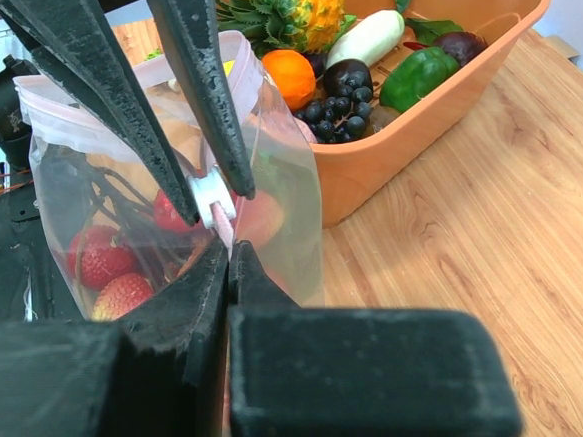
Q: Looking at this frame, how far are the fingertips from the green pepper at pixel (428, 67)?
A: 42.0 centimeters
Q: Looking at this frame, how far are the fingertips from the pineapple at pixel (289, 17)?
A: 37.5 centimeters
